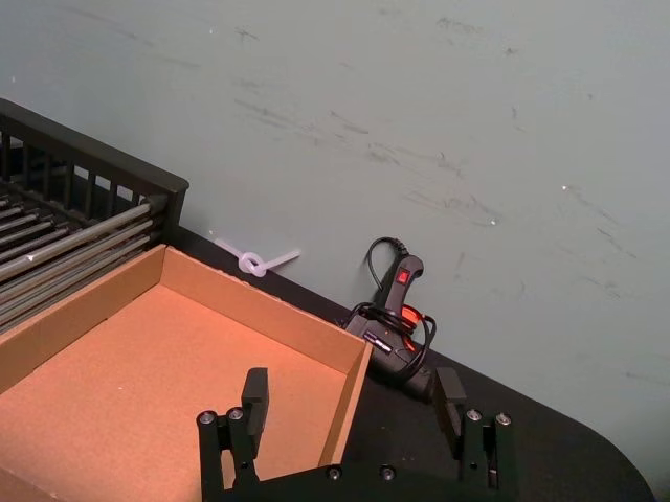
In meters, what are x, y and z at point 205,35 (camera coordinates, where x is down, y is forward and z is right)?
(-0.212, 0.390, -0.126)

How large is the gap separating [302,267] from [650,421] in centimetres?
36.8

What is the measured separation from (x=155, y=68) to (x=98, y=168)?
0.443ft

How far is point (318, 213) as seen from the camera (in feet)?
1.364

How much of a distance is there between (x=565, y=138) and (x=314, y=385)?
0.922 feet

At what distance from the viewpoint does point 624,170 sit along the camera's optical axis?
318mm

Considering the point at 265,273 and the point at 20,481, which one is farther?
the point at 265,273

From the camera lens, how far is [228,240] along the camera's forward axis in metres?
0.464

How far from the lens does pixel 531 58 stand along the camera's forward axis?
31.1 centimetres

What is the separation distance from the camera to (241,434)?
0.147m

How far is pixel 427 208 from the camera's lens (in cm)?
37.8

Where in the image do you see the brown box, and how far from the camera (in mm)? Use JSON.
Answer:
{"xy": [263, 315], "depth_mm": 357}

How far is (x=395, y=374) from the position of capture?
34.9cm

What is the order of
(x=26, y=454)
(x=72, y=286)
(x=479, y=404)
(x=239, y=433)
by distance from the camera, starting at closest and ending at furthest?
(x=239, y=433) → (x=26, y=454) → (x=72, y=286) → (x=479, y=404)

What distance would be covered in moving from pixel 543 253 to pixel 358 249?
0.169 metres

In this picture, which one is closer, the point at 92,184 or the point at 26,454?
the point at 26,454

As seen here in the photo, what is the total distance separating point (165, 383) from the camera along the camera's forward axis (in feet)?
0.937

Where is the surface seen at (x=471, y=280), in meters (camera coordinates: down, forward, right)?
(0.022, 0.390, 0.127)
